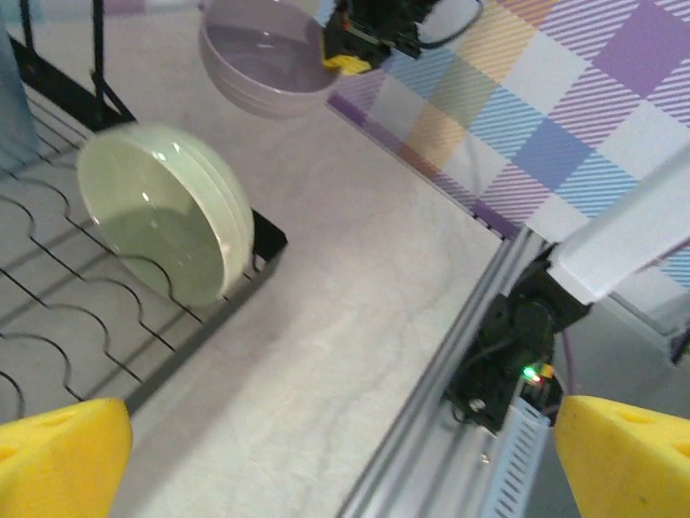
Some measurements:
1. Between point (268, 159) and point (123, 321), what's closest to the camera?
point (123, 321)
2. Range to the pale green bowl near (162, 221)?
41.3 cm
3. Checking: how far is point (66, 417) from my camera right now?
8.0 cm
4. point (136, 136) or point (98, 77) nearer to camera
point (136, 136)
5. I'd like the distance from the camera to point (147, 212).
40.1 cm
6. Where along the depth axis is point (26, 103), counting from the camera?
39.7 cm
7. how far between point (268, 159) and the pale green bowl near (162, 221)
22.1 cm
